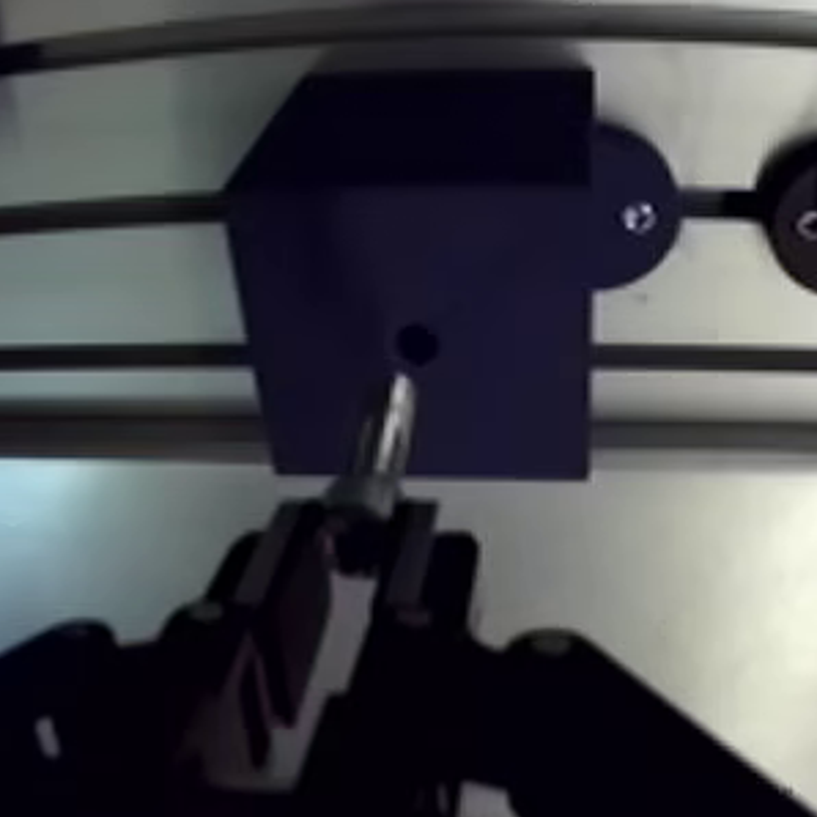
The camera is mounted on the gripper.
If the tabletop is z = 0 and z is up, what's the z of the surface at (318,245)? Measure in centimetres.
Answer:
6.8cm
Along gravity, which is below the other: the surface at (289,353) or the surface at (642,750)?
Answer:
The surface at (289,353)
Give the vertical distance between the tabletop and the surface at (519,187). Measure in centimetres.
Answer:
6.8cm
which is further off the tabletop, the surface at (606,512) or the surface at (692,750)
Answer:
The surface at (692,750)
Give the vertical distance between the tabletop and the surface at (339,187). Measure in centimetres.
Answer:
6.7cm
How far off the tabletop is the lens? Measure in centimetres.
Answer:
25.5cm
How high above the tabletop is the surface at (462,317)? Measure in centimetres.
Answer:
6.8cm
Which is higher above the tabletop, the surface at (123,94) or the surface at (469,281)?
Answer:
The surface at (469,281)
